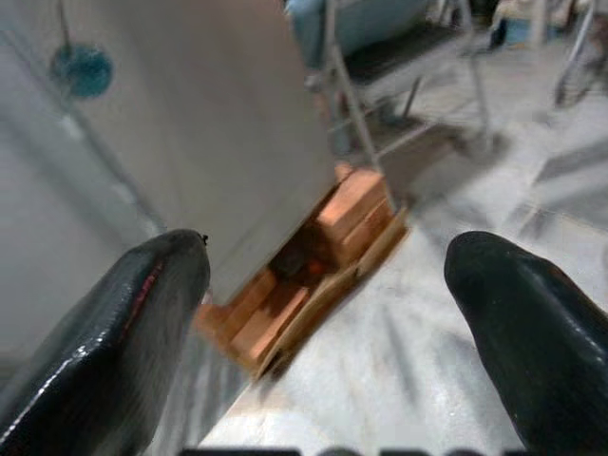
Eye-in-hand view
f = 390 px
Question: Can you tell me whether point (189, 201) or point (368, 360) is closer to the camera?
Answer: point (189, 201)

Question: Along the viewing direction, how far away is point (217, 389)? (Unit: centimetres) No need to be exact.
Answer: about 90 cm

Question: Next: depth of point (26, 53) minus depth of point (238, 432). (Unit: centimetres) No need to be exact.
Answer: about -35 cm

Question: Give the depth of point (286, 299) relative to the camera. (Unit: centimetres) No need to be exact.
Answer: about 94 cm

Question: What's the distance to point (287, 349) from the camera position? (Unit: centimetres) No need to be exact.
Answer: about 89 cm

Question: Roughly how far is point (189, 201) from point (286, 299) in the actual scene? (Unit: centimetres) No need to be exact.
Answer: about 38 cm

